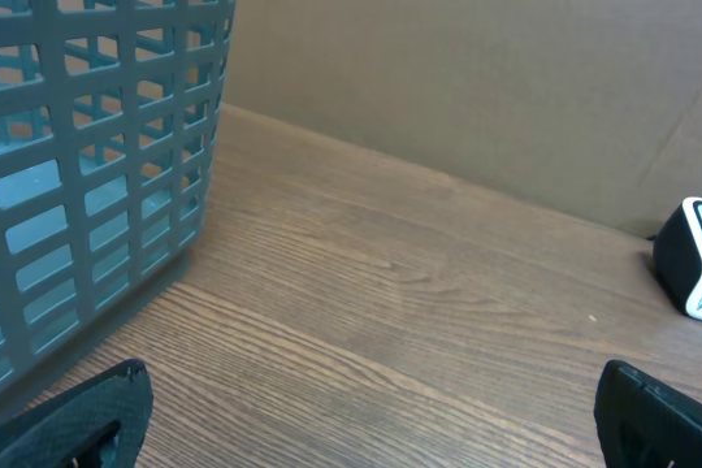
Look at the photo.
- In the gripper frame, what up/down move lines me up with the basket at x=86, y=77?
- Up by 5.5 cm
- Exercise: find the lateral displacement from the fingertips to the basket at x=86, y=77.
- Left by 11.5 cm
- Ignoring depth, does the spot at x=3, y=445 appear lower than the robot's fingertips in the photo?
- Yes
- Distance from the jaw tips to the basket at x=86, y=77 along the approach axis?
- About 11.2 cm
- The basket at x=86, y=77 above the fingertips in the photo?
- Yes
